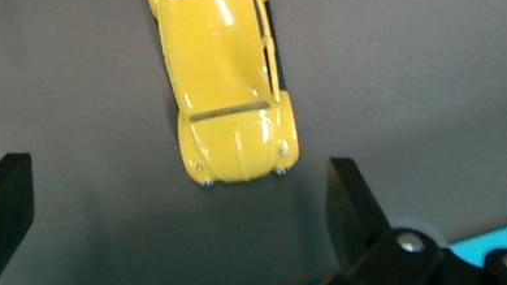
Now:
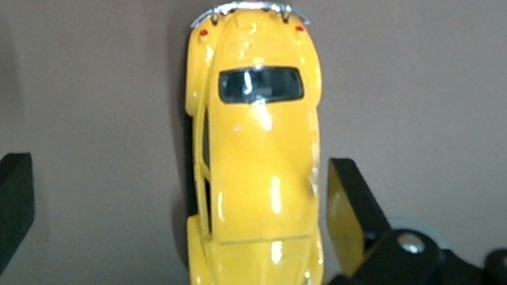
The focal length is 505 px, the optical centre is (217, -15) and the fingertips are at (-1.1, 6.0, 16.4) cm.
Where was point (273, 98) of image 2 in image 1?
out of view
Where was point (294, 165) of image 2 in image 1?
[240, 40]
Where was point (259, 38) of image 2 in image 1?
out of view
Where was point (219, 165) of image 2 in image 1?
[176, 46]
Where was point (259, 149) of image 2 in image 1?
[205, 30]
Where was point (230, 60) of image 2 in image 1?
out of view
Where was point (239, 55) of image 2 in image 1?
out of view
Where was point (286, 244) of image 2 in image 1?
[254, 114]
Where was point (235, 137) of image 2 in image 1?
[183, 23]
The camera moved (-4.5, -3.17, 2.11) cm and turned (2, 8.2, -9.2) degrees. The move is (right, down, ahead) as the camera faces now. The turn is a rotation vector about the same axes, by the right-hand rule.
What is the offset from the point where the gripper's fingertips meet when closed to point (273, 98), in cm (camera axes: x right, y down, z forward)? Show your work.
Same point in image 1: out of view, so can't triangulate
Depth ≈ 15.7 cm
Right of the camera = (x - centre x) * depth / focal length = (273 - 217) * 15.7 / 505 = 1.7 cm
Down from the camera = (y - centre y) * depth / focal length = (98 - (-15)) * 15.7 / 505 = 3.5 cm
Offset = (right, down, depth) - fingertips = (1.7, 3.5, 15.7) - (-1.1, 6.0, 16.4) = (2.8, -2.5, -0.7) cm
Between the fingers? no
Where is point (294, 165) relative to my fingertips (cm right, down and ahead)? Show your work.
Same point in image 1: (240, 40)
Lens distortion: small
With the camera's turn undone = (240, 40) rotated by (-2, -8.2, 9.2) degrees = (157, 55)
Parallax in x = 157 - 294 = -137 px
Pixels from centre = 157 - 217 = -60 px
Depth = (focal length * move right - pixels from centre * move ahead) / parallax = (505 * (-4.5) - (-60) * 2.11) / (-137) = (-2272.5 - (-126.6)) / (-137) = -2145.9 / (-137) = 15.7 cm
Right of the camera = (x - centre x) * depth / focal length = (294 - 217) * 15.7 / 505 = 2.4 cm
Down from the camera = (y - centre y) * depth / focal length = (165 - (-15)) * 15.7 / 505 = 5.6 cm
Offset = (right, down, depth) - fingertips = (2.4, 5.6, 15.7) - (-1.1, 6.0, 16.4) = (3.5, -0.4, -0.7) cm
Between the fingers? maybe
